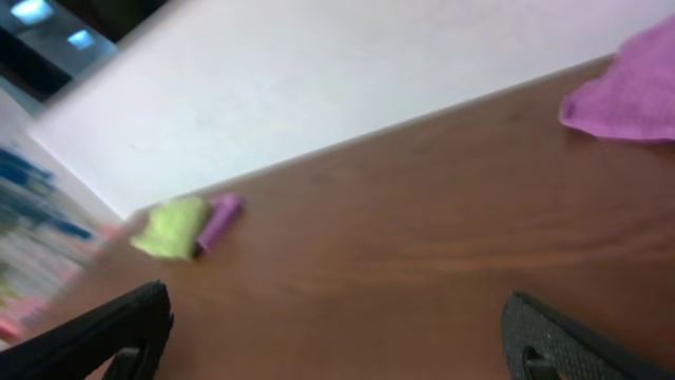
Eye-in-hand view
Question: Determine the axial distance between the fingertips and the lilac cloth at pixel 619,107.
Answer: 29 cm

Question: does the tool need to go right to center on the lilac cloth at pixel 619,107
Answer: Yes

